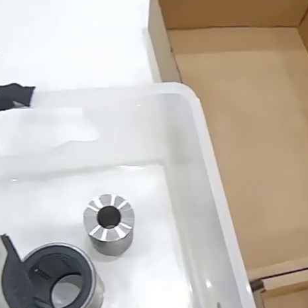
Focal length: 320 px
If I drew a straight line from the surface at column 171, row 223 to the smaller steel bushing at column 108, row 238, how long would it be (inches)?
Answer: I get 3.0 in.
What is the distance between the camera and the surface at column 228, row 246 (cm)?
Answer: 18.4 cm.
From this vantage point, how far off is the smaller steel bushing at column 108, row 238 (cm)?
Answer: Its depth is about 23.0 cm.
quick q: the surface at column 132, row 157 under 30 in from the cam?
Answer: yes
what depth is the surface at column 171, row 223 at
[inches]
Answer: 11.4 in.
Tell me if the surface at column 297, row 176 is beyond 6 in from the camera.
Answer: yes
